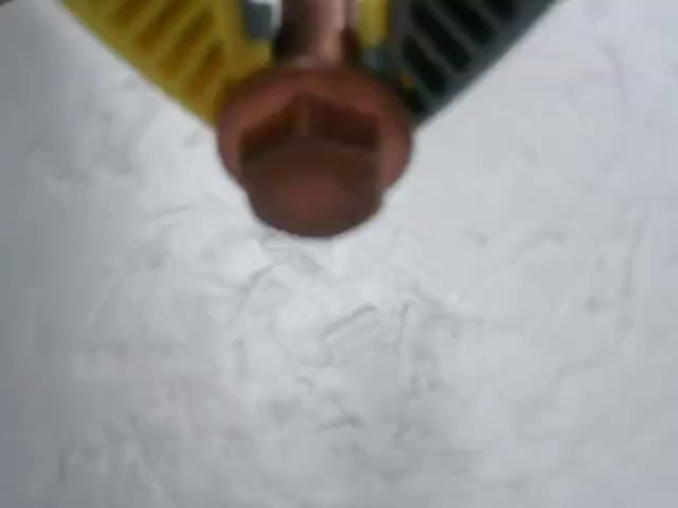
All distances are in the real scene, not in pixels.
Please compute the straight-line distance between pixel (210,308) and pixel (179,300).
About 0.6 inches
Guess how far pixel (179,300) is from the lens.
About 8.6 inches
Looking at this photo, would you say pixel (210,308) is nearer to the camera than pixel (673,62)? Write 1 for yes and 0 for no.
0
